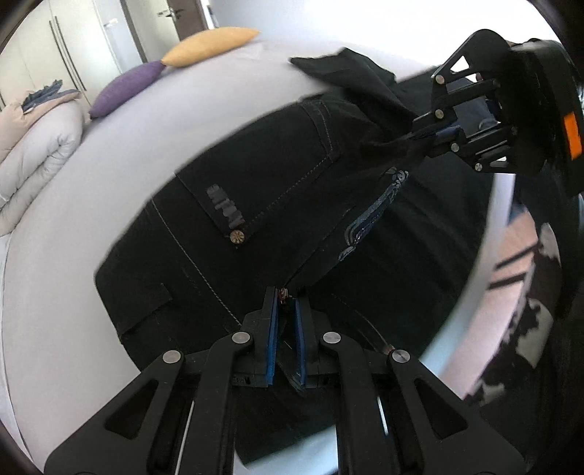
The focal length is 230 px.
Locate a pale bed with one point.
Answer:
(72, 233)

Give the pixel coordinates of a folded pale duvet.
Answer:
(33, 157)

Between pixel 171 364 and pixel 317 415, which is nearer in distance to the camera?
pixel 171 364

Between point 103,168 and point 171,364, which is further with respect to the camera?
point 103,168

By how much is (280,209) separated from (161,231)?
0.113m

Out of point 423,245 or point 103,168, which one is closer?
point 423,245

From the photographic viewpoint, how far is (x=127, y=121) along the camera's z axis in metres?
0.432

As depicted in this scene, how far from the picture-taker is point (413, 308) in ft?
0.475

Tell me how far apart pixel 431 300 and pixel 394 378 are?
0.120 metres

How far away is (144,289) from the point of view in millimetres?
165

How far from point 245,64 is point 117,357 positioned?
67.6 centimetres

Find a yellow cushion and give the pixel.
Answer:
[210,45]

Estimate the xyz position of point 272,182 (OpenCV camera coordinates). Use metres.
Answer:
(-0.011, -0.043, 0.174)

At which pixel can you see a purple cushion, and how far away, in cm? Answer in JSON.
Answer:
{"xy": [125, 87], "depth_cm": 53.9}

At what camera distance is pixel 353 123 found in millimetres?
196

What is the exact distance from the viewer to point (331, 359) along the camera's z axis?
69 mm

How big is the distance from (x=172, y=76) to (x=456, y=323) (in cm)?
98.7

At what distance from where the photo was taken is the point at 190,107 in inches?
14.48

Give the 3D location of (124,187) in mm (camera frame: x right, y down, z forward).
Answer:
(-245, -76, 272)

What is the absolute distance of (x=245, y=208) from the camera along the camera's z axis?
0.558ft

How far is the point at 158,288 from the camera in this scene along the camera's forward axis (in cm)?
16.4
